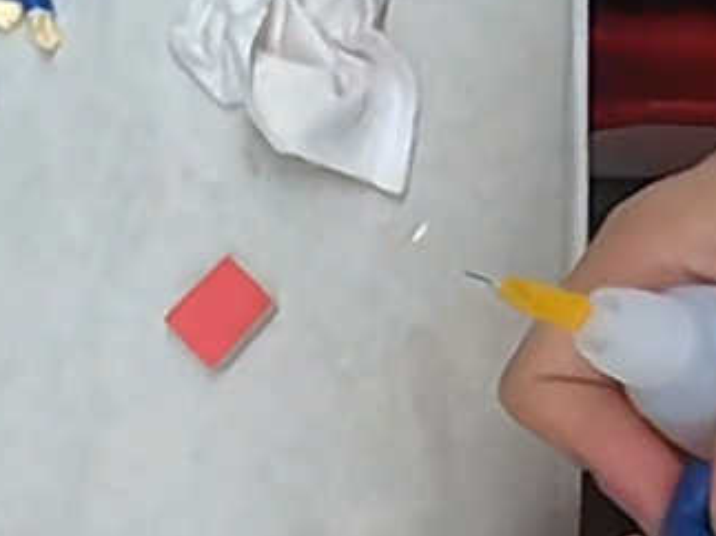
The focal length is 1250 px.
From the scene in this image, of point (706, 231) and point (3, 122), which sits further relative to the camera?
point (3, 122)

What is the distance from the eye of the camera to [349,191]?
0.308 metres

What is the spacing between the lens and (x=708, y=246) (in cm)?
22.1

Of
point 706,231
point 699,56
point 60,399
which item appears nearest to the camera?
point 706,231

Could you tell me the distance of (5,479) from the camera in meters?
0.298

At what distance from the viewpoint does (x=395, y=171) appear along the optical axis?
0.306 metres

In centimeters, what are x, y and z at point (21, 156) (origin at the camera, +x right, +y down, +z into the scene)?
(-8.4, -2.8, 31.1)

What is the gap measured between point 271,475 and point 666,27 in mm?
344

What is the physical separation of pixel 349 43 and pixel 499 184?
0.051 m

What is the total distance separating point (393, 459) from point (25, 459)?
0.288ft

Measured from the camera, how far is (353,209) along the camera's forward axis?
308 mm

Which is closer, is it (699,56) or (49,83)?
(49,83)

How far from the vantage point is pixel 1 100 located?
312 millimetres

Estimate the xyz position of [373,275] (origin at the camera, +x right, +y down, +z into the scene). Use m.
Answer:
(0.004, 0.002, 0.306)

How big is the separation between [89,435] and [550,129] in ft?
0.444

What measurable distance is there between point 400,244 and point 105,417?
0.083m

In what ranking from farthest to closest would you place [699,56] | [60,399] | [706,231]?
[699,56], [60,399], [706,231]

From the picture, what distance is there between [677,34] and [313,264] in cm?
31.9

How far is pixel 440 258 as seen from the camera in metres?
0.306

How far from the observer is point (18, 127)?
0.312 meters

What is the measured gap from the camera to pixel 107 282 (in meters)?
0.307

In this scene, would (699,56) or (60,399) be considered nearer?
(60,399)

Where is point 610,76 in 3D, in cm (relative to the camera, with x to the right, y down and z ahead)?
(12.2, -9.3, 60.2)
